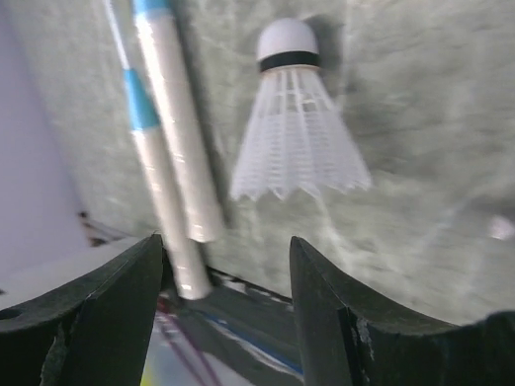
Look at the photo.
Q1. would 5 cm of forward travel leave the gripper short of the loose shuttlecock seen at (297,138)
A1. Nope.

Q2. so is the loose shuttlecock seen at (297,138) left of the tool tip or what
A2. Nope.

